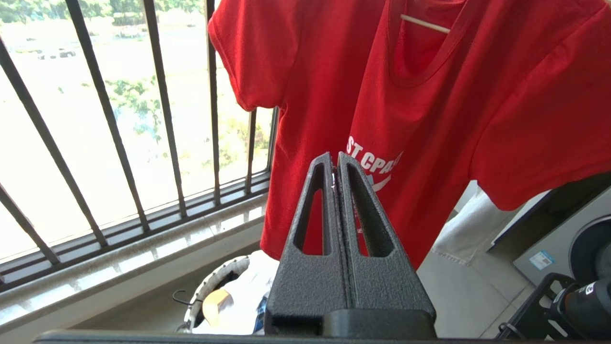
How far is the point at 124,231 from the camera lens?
115.5cm

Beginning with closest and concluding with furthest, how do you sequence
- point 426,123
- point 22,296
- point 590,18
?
point 590,18 → point 426,123 → point 22,296

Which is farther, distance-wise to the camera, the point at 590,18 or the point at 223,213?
the point at 223,213

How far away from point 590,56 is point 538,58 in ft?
0.15

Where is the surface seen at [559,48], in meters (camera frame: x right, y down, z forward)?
(0.285, -0.138, 0.353)

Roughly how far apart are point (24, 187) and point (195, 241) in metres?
0.57

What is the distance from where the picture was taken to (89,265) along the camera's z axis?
1.11 meters

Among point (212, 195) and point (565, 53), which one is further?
point (212, 195)

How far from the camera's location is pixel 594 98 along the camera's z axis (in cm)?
36.5

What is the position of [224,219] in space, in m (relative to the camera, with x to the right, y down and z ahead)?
(-0.356, 0.205, 1.367)

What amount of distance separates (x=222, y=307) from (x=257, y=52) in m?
0.86

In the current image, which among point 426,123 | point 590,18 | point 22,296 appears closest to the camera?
point 590,18

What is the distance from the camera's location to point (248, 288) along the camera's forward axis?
106.9 cm

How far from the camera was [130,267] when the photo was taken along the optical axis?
3.726 feet

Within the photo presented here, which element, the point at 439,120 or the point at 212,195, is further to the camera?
the point at 212,195

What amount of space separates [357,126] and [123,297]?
1.19 metres

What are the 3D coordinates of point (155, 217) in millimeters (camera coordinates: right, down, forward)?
(-582, 175, 1212)

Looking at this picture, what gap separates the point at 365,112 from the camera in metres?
0.45

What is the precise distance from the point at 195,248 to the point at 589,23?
1.28 m

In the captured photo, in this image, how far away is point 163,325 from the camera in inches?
47.58

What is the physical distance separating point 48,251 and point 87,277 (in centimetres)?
14.8

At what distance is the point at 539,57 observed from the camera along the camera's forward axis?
0.37 meters

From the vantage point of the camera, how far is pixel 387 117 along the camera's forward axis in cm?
42.2
